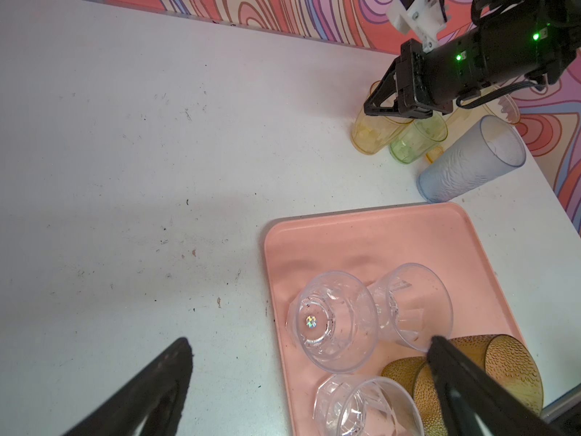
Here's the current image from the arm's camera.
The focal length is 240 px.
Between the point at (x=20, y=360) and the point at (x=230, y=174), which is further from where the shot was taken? The point at (x=230, y=174)
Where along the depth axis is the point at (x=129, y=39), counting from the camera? ~15.8 inches
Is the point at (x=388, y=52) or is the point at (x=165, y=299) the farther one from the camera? The point at (x=388, y=52)
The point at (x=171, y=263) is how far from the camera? ~11.7 inches
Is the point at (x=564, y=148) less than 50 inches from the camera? Yep
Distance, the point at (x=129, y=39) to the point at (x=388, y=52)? ~22.4 inches
